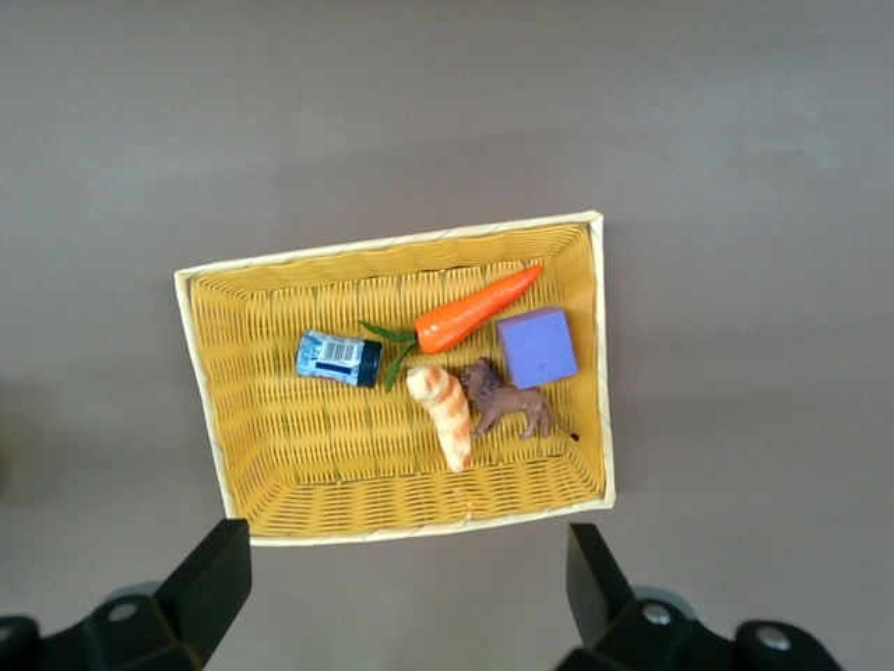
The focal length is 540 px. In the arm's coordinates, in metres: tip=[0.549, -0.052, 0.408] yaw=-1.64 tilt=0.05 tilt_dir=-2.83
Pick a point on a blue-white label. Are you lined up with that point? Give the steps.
Blue-white label: at (327, 355)
Spot straight below the gripper: (428, 337)
Offset right in the image ≈ -0.096 m
Offset up in the image ≈ -0.015 m
Image right, in the arm's axes = (cos(yaw), sin(yaw)) = (cos(-1.64), sin(-1.64)) = (-0.069, -0.998)
Image up, in the arm's axes = (-sin(yaw), cos(yaw)) = (0.998, -0.069)
Move = offset right × image right + offset up × image up = -0.096 × (-0.069, -0.998) + (-0.015) × (0.998, -0.069) = (-0.008, 0.097) m
Target = tip + move = (0.549, -0.052) + (-0.008, 0.097) = (0.541, 0.045) m
Length of the move = √((-0.008)² + 0.097²) = 0.097 m
Lined up (within 0.02 m)? 0.097 ≥ 0.02, so no
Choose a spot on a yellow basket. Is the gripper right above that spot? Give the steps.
Yellow basket: at (321, 460)
Spot straight below the gripper: (428, 337)
Offset right in the image ≈ -0.117 m
Offset up in the image ≈ -0.137 m
Image right, in the arm's axes = (cos(yaw), sin(yaw)) = (cos(-1.64), sin(-1.64)) = (-0.069, -0.998)
Image up, in the arm's axes = (-sin(yaw), cos(yaw)) = (0.998, -0.069)
Move = offset right × image right + offset up × image up = -0.117 × (-0.069, -0.998) + (-0.137) × (0.998, -0.069) = (-0.129, 0.126) m
Target = tip + move = (0.549, -0.052) + (-0.129, 0.126) = (0.420, 0.074) m
Length of the move = √((-0.129)² + 0.126²) = 0.180 m
Lined up (within 0.02 m)? 0.180 ≥ 0.02, so no
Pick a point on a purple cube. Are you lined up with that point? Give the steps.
Purple cube: at (535, 338)
Spot straight below the gripper: (428, 337)
Offset right in the image ≈ 0.099 m
Offset up in the image ≈ 0.002 m
Image right, in the arm's axes = (cos(yaw), sin(yaw)) = (cos(-1.64), sin(-1.64)) = (-0.069, -0.998)
Image up, in the arm's axes = (-sin(yaw), cos(yaw)) = (0.998, -0.069)
Move = offset right × image right + offset up × image up = 0.099 × (-0.069, -0.998) + 0.002 × (0.998, -0.069) = (-0.005, -0.099) m
Target = tip + move = (0.549, -0.052) + (-0.005, -0.099) = (0.544, -0.151) m
Length of the move = √((-0.005)² + (-0.099)²) = 0.099 m
Lined up (within 0.02 m)? 0.099 ≥ 0.02, so no
